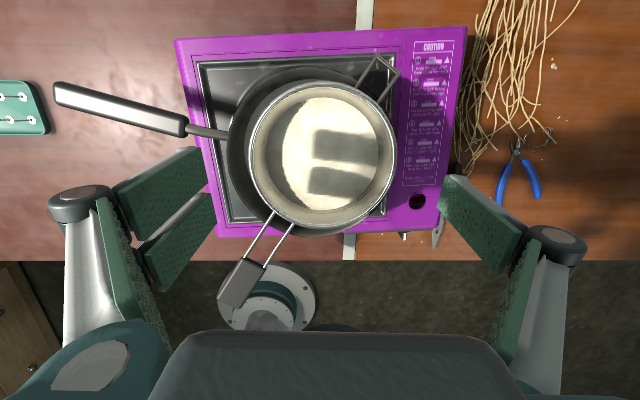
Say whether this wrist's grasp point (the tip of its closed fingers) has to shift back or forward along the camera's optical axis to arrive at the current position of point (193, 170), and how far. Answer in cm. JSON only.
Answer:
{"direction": "back", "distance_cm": 2.2}

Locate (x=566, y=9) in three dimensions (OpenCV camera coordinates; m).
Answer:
(0.337, -0.260, 0.335)

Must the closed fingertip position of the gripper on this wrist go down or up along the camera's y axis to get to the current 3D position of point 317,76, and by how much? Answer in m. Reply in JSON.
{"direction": "up", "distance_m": 0.112}

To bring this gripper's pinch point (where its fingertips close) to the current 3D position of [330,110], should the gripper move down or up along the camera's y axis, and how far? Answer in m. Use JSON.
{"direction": "up", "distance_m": 0.079}

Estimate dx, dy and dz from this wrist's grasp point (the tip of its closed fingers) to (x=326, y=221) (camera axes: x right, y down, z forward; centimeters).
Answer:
(0.3, 3.0, 8.2)

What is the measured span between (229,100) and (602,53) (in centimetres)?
53.0

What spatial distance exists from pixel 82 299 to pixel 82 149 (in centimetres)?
46.8

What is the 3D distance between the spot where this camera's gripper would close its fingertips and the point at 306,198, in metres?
0.10

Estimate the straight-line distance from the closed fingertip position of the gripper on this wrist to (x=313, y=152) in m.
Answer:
0.09

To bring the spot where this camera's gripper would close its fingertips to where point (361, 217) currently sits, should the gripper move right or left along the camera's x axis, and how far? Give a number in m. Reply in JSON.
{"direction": "right", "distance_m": 0.039}

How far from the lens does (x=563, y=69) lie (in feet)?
1.19

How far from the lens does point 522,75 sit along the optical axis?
36.4 cm

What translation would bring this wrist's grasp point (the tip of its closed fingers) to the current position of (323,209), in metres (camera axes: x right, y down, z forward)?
(0.001, 0.018, 0.098)

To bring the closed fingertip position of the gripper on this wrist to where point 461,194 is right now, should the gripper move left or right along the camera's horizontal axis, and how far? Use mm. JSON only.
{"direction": "right", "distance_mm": 83}

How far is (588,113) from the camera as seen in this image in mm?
386

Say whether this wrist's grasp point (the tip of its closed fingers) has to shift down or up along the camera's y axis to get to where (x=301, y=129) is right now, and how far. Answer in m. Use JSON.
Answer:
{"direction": "up", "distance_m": 0.063}

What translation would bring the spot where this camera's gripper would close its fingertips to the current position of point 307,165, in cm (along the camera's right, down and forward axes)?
(-1.7, -2.9, 8.2)

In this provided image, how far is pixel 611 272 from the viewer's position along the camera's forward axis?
4.715 ft

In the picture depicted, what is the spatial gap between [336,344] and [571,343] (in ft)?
8.28

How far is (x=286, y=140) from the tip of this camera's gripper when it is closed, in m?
0.10
